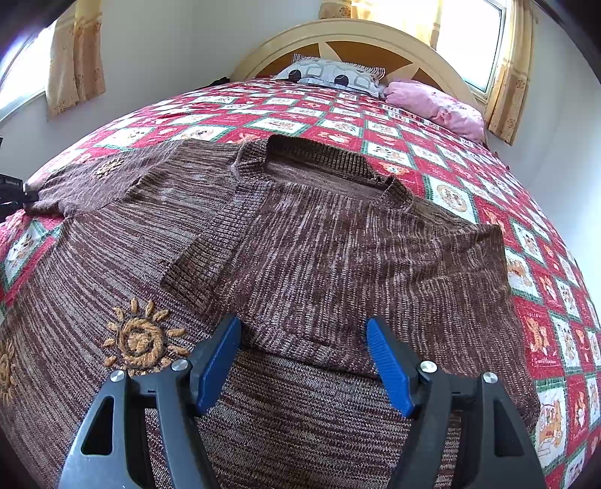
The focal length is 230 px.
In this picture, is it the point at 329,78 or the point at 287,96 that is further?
the point at 329,78

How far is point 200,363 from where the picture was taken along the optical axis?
69 mm

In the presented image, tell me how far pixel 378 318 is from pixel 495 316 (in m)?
0.098

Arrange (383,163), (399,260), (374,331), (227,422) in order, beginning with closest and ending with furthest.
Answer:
1. (227,422)
2. (374,331)
3. (399,260)
4. (383,163)

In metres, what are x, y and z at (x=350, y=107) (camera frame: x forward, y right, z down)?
(0.598, 0.147, -0.472)

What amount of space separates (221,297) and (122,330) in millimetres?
64

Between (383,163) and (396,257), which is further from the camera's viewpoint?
(383,163)

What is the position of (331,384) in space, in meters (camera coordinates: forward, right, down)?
(0.094, 0.013, 0.058)

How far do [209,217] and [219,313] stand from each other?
85 mm

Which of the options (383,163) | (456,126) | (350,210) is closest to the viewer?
(350,210)

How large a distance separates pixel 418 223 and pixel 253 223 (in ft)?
0.458

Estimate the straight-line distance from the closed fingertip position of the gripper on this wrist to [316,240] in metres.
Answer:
0.055

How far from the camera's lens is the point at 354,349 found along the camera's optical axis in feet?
0.345

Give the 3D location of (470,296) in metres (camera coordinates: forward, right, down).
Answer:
(0.127, 0.115, 0.026)

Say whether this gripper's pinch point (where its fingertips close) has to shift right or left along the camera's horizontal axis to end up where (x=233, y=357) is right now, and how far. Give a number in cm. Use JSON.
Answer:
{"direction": "left", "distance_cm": 3.1}

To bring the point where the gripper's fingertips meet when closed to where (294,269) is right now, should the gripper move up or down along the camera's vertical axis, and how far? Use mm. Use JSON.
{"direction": "up", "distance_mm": 30}

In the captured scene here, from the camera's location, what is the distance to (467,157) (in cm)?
48.7

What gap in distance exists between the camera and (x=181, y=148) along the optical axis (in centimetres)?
22.7

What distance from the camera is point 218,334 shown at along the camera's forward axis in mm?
89

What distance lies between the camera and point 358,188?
226 mm

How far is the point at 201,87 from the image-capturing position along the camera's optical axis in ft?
4.468

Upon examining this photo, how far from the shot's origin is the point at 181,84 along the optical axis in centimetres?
128.5

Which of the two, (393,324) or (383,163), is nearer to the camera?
(393,324)

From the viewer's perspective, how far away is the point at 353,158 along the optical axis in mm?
230

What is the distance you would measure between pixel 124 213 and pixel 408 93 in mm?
1252

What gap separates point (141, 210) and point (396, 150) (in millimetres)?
391

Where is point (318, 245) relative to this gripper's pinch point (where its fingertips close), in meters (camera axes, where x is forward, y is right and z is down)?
(0.023, 0.009, -0.045)
